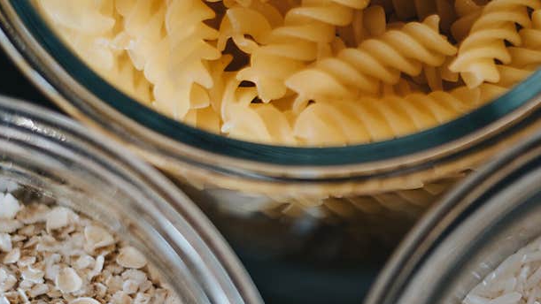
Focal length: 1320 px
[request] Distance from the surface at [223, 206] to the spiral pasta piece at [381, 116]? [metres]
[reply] about 0.043 metres
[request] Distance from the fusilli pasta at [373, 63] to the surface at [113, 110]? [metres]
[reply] about 0.049 metres
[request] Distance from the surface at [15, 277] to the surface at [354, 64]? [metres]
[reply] about 0.080 metres
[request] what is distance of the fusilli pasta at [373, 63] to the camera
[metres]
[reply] about 0.248 metres
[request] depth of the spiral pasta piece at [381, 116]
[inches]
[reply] about 9.7 inches
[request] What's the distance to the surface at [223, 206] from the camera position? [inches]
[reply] about 10.7 inches
